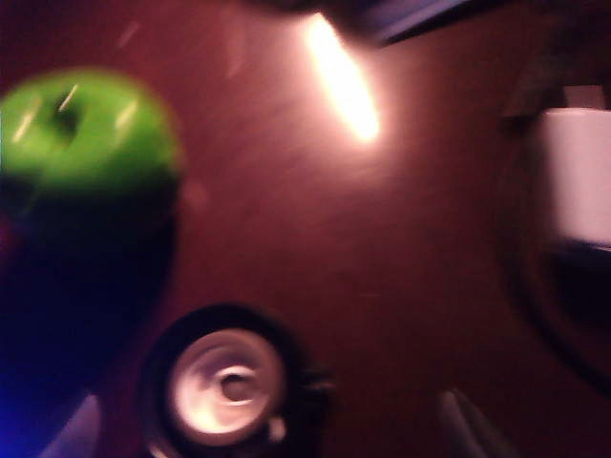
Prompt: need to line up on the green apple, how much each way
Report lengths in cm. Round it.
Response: 8 left and 2 up

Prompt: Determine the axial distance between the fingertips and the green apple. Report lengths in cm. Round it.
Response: 9

